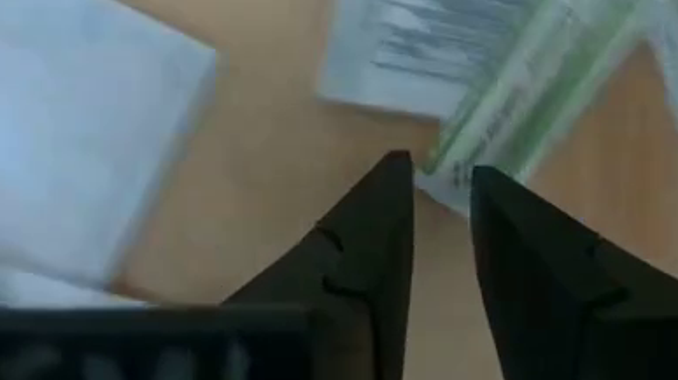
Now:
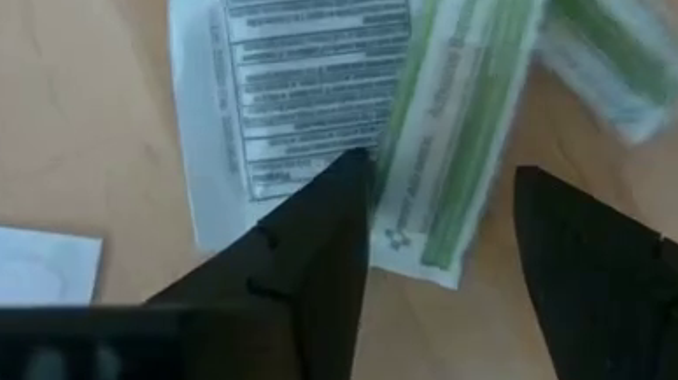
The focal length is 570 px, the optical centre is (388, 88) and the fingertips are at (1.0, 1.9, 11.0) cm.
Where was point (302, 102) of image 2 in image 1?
out of view
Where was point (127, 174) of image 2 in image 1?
out of view
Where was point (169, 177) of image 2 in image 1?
[302, 13]
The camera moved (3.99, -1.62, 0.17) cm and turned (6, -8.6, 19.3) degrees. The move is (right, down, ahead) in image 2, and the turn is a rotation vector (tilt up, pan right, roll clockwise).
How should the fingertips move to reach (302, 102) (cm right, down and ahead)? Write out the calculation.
Match in image 1: out of view, so can't triangulate
Estimated depth ≈ 11.0 cm
Right of the camera = (x - centre x) × depth / focal length = (302 - 388) × 11.0 / 570 = -1.7 cm
Down from the camera = (y - centre y) × depth / focal length = (102 - 88) × 11.0 / 570 = 0.3 cm
From the fingertips = (right, down, depth) - fingertips = (-1.7, 0.3, 11.0) - (1.0, 1.9, 11.0) = (-2.7, -1.6, 0.0) cm
Would closing now pinch that exact spot? maybe
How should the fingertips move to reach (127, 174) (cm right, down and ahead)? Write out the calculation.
Match in image 1: out of view, so can't triangulate
Estimated depth ≈ 10.7 cm
Right of the camera = (x - centre x) × depth / focal length = (127 - 388) × 10.7 / 570 = -4.9 cm
Down from the camera = (y - centre y) × depth / focal length = (174 - 88) × 10.7 / 570 = 1.6 cm
From the fingertips = (right, down, depth) - fingertips = (-4.9, 1.6, 10.7) - (1.0, 1.9, 11.0) = (-5.9, -0.3, -0.3) cm
Would closing now pinch that exact spot? no
